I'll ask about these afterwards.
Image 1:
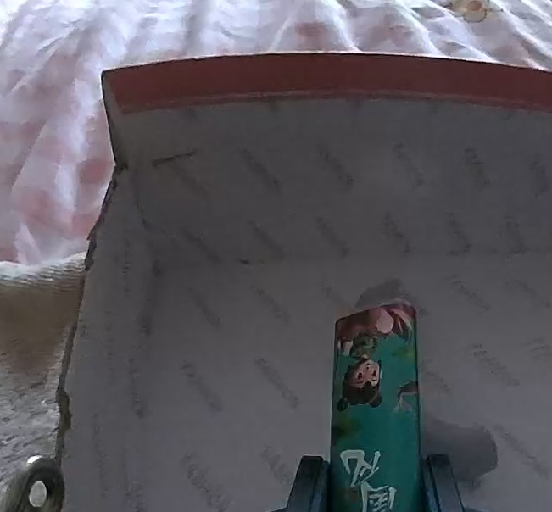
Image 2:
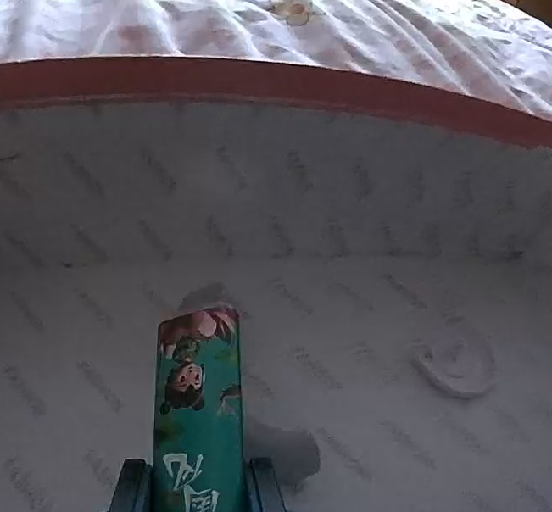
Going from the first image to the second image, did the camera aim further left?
No
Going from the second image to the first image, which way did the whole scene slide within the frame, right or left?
Right
